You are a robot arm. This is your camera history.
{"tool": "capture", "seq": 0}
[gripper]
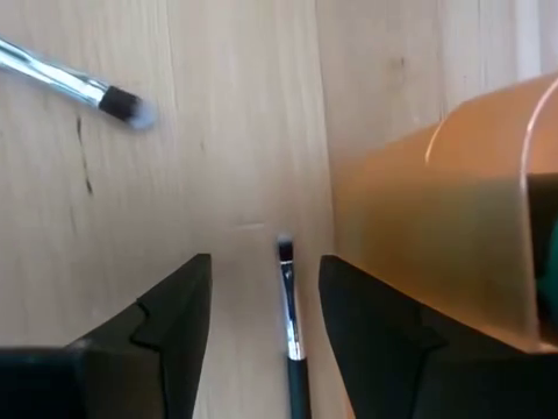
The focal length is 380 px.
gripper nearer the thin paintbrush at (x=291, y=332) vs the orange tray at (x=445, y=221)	The thin paintbrush.
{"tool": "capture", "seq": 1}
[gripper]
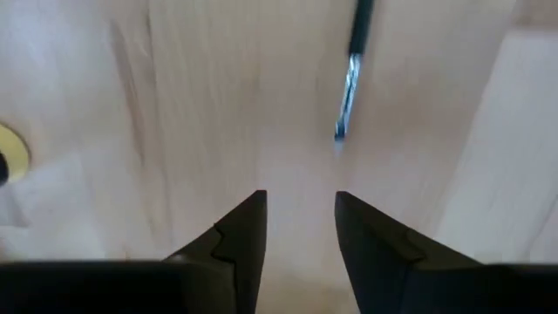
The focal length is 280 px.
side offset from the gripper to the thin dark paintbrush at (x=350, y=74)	Right 2.0 cm.
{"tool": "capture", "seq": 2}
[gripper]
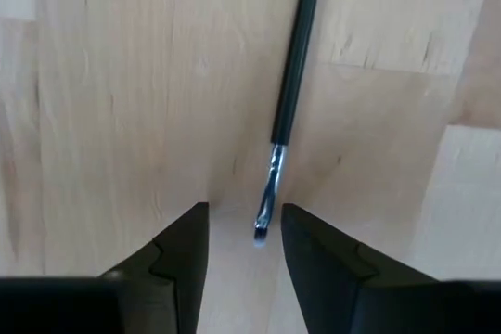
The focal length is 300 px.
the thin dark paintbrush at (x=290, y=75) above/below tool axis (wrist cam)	Up 4.9 cm.
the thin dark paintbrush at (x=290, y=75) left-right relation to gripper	Right.
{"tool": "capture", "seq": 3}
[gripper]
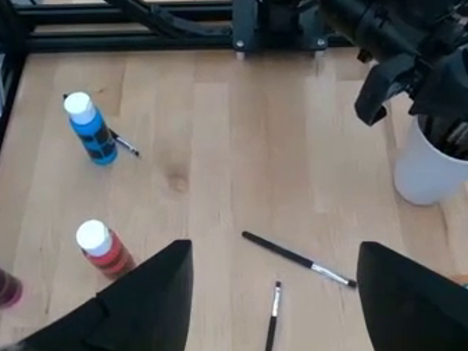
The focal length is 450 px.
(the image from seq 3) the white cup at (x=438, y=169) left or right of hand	Right.
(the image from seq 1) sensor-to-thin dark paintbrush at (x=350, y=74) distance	11.8 cm.
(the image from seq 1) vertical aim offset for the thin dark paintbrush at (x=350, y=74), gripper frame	Up 4.6 cm.
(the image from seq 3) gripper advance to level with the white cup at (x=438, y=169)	30.4 cm.
